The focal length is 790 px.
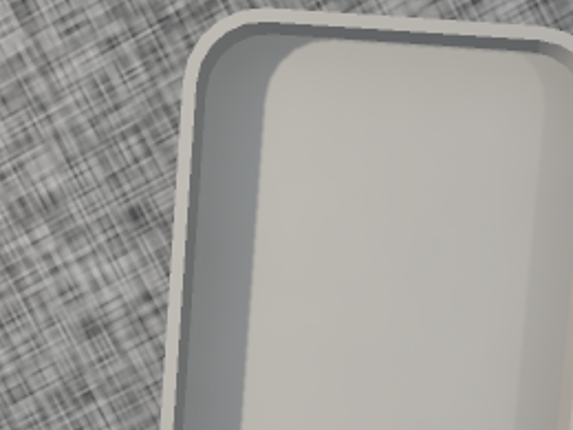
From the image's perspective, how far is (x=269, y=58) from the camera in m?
0.379

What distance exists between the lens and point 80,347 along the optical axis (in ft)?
1.270

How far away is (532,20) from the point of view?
37.0 cm

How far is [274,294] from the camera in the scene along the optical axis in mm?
375

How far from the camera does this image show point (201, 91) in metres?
0.373

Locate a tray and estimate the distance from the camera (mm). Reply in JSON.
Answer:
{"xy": [371, 347], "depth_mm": 370}
